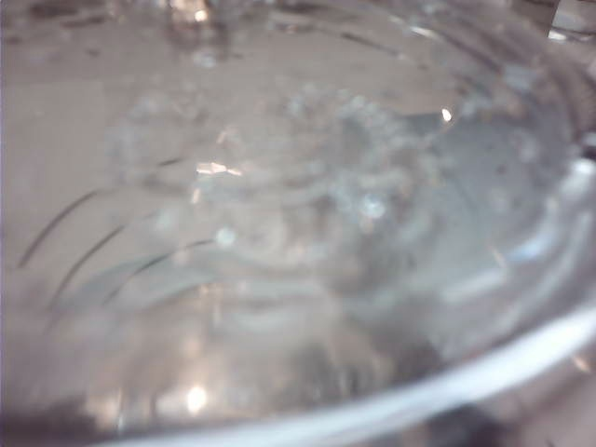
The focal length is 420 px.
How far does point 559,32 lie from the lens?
27.1 centimetres

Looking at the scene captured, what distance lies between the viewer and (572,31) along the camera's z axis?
10.57 inches
